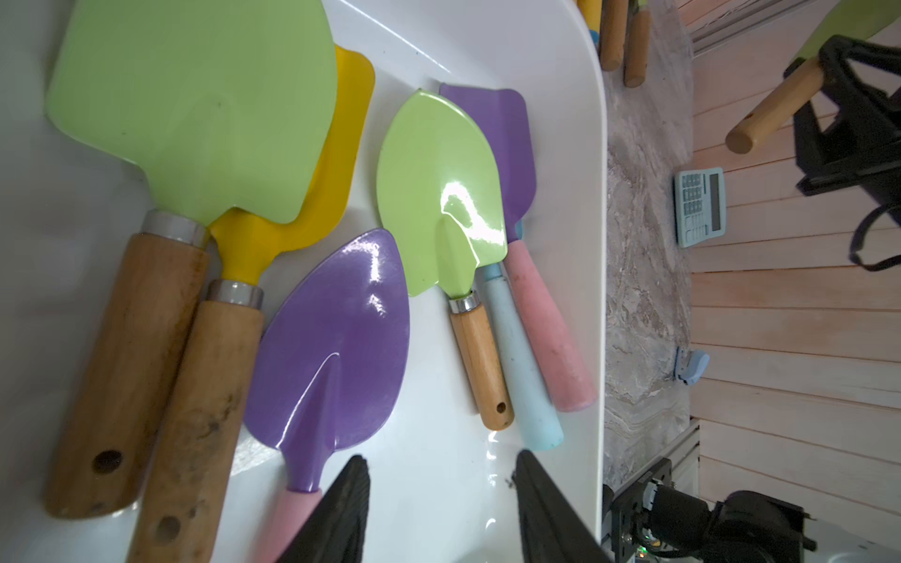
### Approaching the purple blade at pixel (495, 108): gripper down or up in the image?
up

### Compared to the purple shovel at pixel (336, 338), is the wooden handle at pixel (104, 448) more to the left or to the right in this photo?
left

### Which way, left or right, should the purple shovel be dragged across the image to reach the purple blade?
right

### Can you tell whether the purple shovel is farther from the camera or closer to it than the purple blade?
closer

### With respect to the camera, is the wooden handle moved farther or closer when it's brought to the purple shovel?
farther

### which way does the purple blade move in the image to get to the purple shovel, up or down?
down

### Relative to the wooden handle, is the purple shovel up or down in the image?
up

